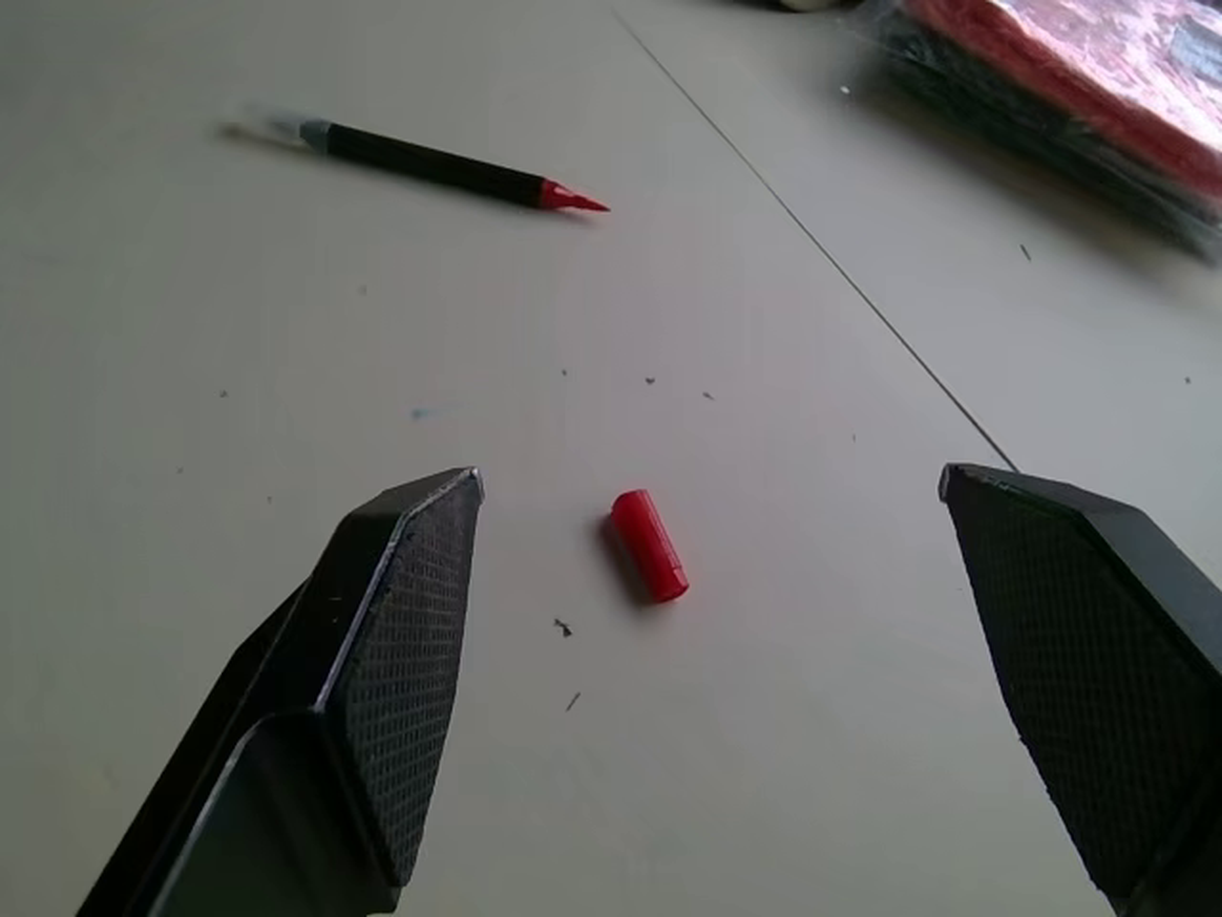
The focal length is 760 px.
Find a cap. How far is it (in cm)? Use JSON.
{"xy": [650, 543], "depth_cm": 20.1}
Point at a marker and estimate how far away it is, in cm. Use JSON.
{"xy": [430, 163], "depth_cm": 28.5}
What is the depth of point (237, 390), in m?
0.21
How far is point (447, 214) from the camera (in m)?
0.28
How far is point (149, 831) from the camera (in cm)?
5.2
